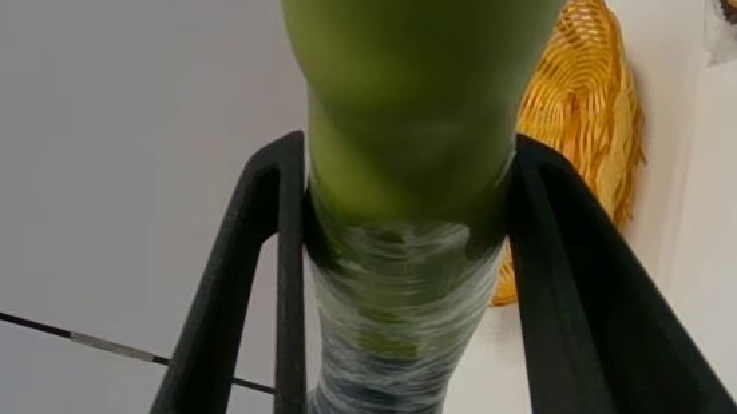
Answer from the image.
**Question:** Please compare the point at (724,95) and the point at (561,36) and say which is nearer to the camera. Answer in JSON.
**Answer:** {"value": "point at (724,95)"}

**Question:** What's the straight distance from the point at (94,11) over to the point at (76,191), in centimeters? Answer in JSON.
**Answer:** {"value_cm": 10.1}

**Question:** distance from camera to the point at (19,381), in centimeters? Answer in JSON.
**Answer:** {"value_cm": 43.1}

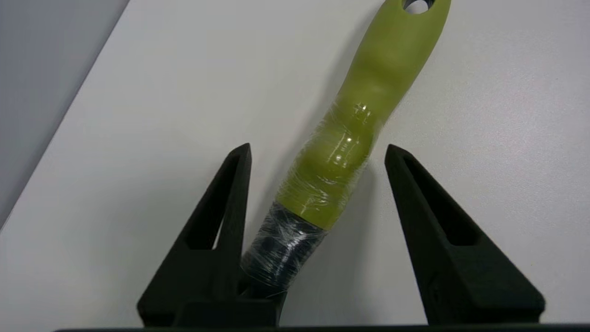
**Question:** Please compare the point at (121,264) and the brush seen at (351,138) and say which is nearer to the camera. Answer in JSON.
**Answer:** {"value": "brush seen at (351,138)"}

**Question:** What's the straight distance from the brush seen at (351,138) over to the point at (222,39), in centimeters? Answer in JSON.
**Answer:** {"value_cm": 9.4}

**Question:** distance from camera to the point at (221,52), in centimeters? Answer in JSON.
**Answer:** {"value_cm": 16.1}

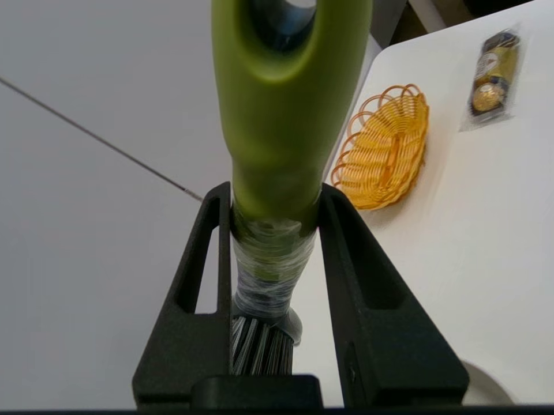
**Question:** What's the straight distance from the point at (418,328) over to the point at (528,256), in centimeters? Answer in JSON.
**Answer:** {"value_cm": 36.0}

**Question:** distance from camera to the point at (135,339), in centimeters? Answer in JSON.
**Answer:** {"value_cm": 42.6}

